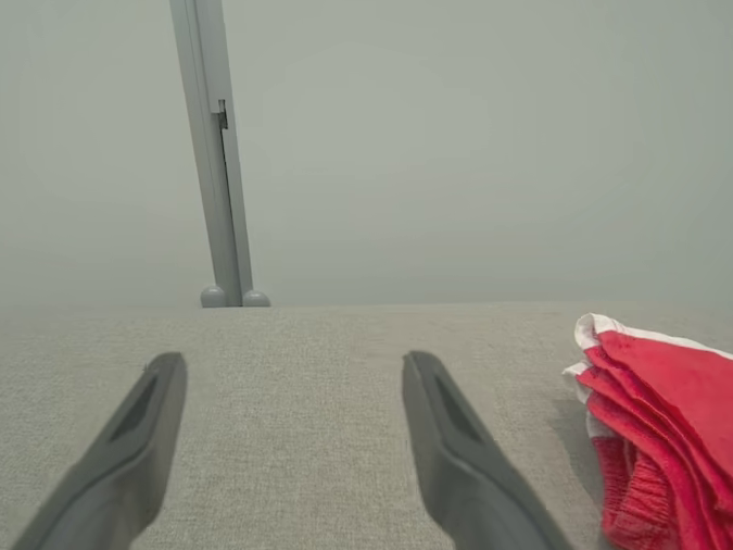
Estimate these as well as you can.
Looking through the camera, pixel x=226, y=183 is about 71.6 cm away.
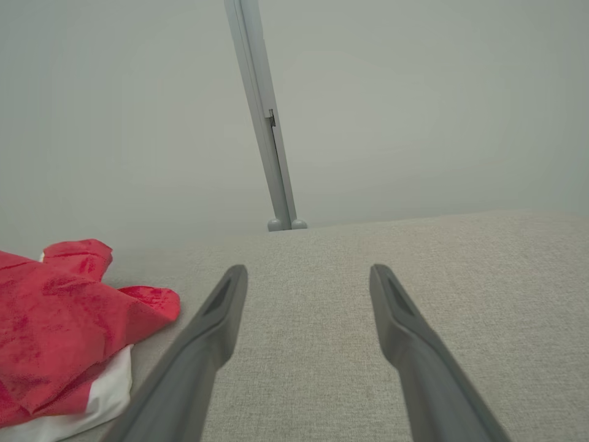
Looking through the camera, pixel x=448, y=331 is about 24.0 cm away.
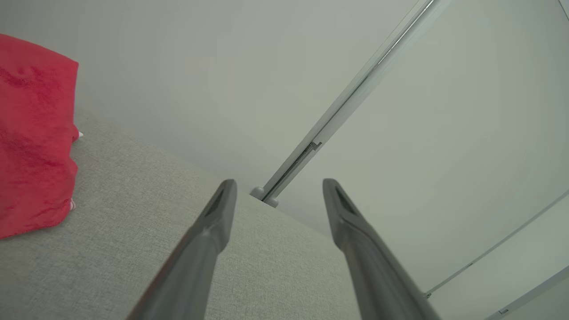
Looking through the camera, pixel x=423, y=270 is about 106.5 cm away.
